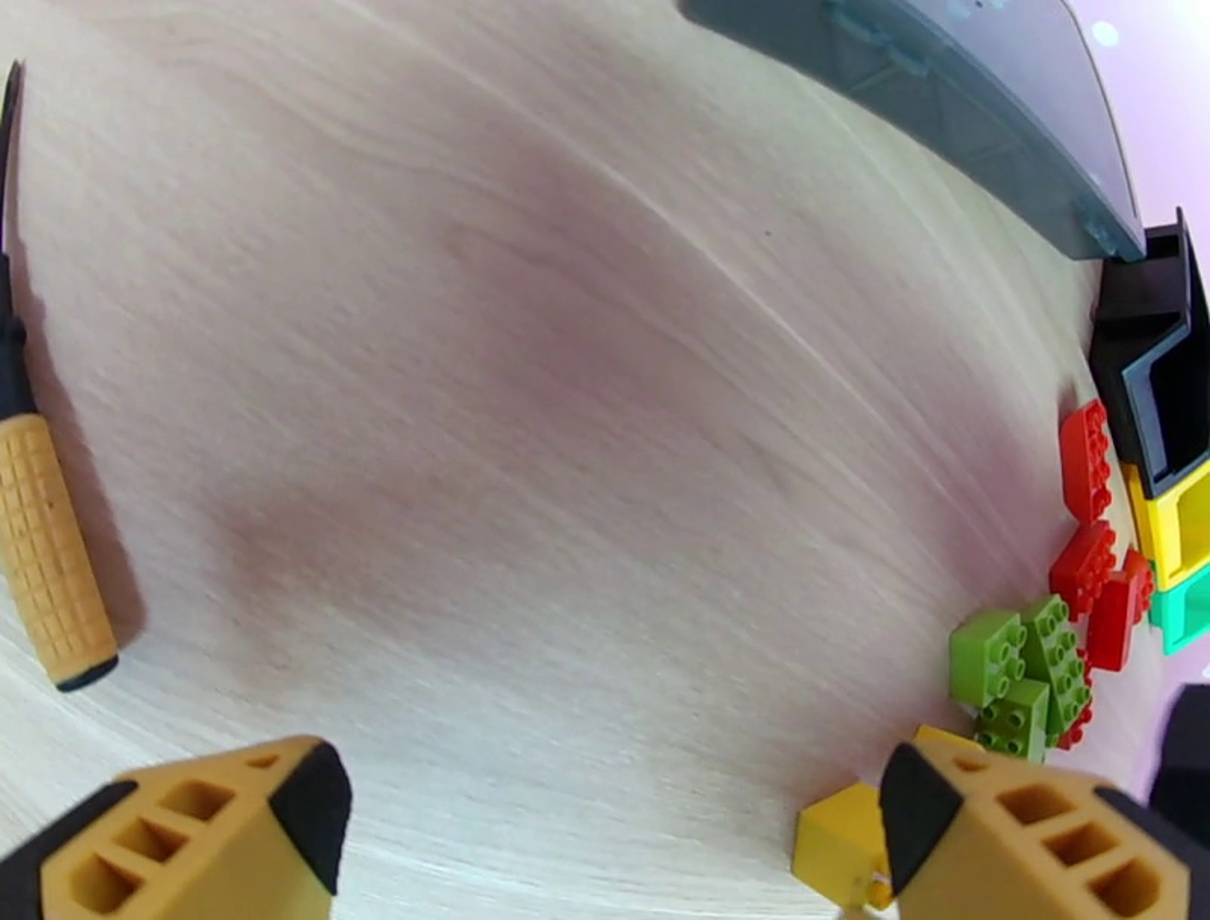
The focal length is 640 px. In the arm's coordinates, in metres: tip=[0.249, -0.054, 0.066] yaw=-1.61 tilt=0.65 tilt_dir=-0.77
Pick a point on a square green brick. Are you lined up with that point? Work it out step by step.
Square green brick: pixel (1051, 663)
Where the gripper would land if lowered straight down: (500, 674)
Error right in the image ≈ 0.245 m
Error up in the image ≈ -0.040 m
Image right, in the arm's axes = (cos(yaw), sin(yaw)) = (cos(-1.61), sin(-1.61)) = (-0.039, -0.999)
Image up, in the arm's axes = (-sin(yaw), cos(yaw)) = (0.999, -0.039)
Move = error right × image right + error up × image up = 0.245 × (-0.039, -0.999) + (-0.040) × (0.999, -0.039) = (-0.050, -0.243) m
Target = tip + move = (0.249, -0.054) + (-0.050, -0.243) = (0.199, -0.297) m
Distance to move = √((-0.050)² + (-0.243)²) = 0.248 m
Lined up (within 0.02 m)? 0.248 ≥ 0.02, so no
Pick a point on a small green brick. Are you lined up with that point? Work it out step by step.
Small green brick: pixel (985, 646)
Where the gripper would land if lowered straight down: (500, 674)
Error right in the image ≈ 0.186 m
Error up in the image ≈ -0.021 m (as if seen from straight overhead; perspective puts the point's pixel above the landing spot)
Image right, in the arm's axes = (cos(yaw), sin(yaw)) = (cos(-1.61), sin(-1.61)) = (-0.039, -0.999)
Image up, in the arm's axes = (-sin(yaw), cos(yaw)) = (0.999, -0.039)
Move = error right × image right + error up × image up = 0.186 × (-0.039, -0.999) + (-0.021) × (0.999, -0.039) = (-0.028, -0.185) m
Target = tip + move = (0.249, -0.054) + (-0.028, -0.185) = (0.221, -0.239) m
Distance to move = √((-0.028)² + (-0.185)²) = 0.187 m
Lined up (within 0.02 m)? 0.187 ≥ 0.02, so no
